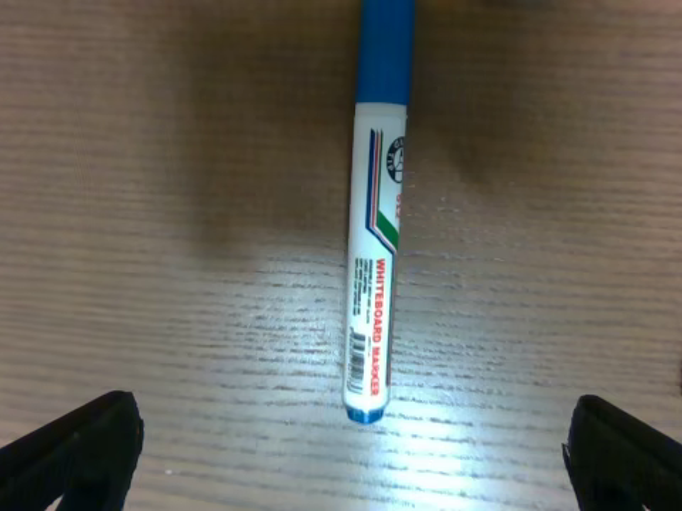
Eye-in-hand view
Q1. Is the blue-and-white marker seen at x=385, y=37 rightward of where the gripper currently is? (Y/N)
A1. Y

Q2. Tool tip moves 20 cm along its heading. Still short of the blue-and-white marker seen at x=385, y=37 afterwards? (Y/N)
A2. N

